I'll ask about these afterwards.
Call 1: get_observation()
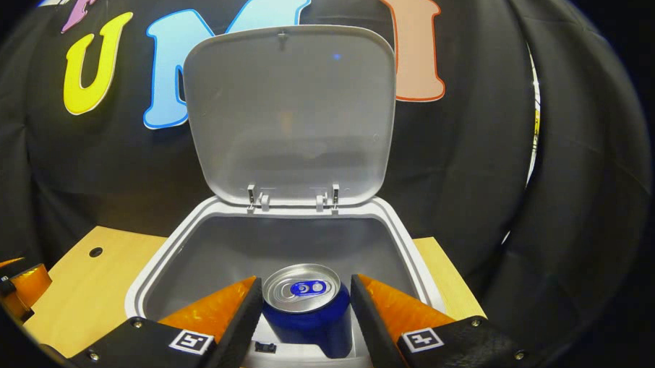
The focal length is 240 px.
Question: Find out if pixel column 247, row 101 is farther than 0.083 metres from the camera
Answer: yes

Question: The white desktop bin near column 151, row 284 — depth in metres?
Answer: 0.121

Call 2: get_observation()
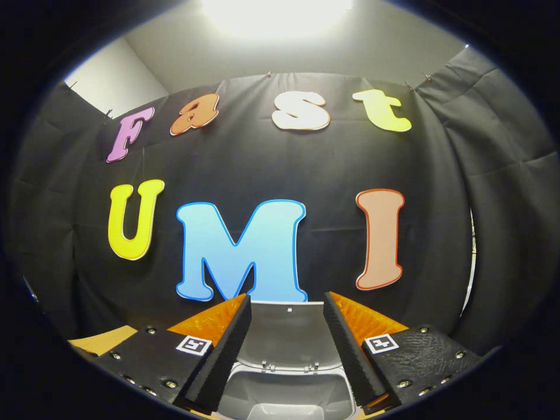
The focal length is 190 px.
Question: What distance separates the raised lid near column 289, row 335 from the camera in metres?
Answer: 0.167

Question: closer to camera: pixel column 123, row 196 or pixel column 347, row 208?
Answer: pixel column 347, row 208

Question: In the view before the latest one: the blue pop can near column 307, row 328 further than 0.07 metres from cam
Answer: yes

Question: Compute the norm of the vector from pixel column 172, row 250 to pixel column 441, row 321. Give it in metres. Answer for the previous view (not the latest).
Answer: 0.201

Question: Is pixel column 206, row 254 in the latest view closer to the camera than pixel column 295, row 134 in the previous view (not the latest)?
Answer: no

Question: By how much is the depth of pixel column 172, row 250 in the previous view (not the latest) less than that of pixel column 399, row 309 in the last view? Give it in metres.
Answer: 0.242

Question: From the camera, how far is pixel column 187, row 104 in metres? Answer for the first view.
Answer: 0.172

